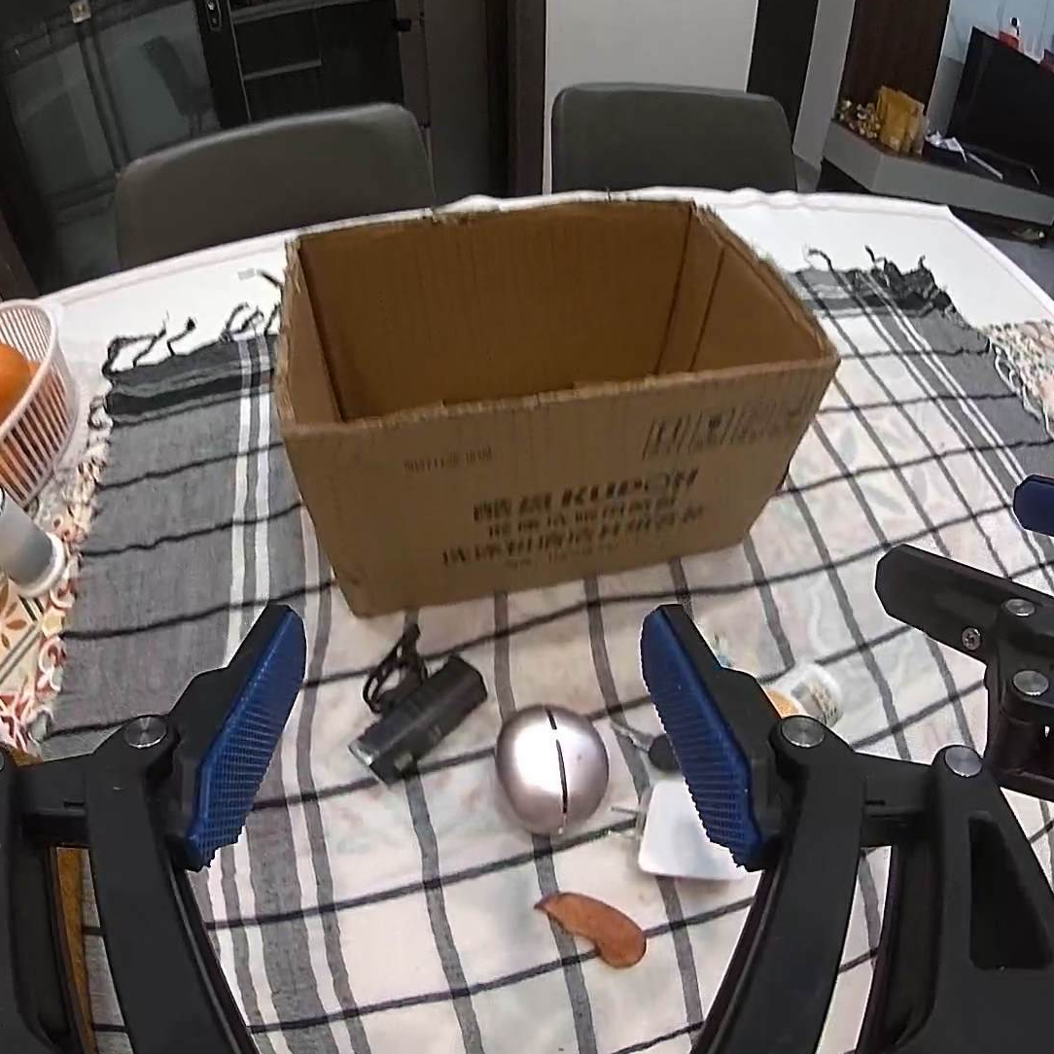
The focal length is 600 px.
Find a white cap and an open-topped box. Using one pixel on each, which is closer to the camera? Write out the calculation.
White cap: at (14, 535), depth ≈ 29.4 cm
Open-topped box: at (558, 423), depth ≈ 21.4 cm
Depths: 21.4 < 29.4
Closer to the camera: open-topped box
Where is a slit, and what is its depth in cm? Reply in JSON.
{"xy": [563, 779], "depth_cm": 23.2}
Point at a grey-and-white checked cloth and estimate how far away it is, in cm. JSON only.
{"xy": [898, 423], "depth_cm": 39.7}
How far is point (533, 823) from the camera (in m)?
0.23
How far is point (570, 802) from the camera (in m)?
0.23
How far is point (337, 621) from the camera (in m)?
0.32
